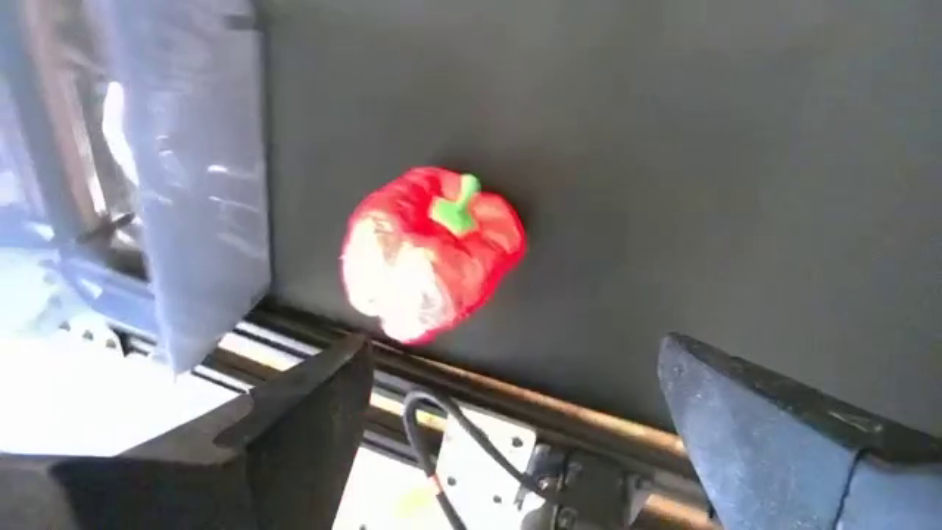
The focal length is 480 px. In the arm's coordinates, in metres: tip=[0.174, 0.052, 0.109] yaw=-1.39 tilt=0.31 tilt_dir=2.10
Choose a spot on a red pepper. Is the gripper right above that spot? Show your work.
Red pepper: pixel (434, 255)
Going straight down, the gripper lands at: (578, 193)
Gap right in the image ≈ -0.046 m
Gap up in the image ≈ -0.009 m
Image right, in the arm's axes = (cos(yaw), sin(yaw)) = (cos(-1.39), sin(-1.39)) = (0.180, -0.984)
Image up, in the arm's axes = (-sin(yaw), cos(yaw)) = (0.984, 0.180)
Move = gap right × image right + gap up × image up = -0.046 × (0.180, -0.984) + (-0.009) × (0.984, 0.180) = (-0.017, 0.044) m
New position = tip + move = (0.174, 0.052) + (-0.017, 0.044) = (0.157, 0.096) m
Length of the move = √((-0.017)² + 0.044²) = 0.047 m
Lined up (within 0.02 m)? 0.047 ≥ 0.02, so no
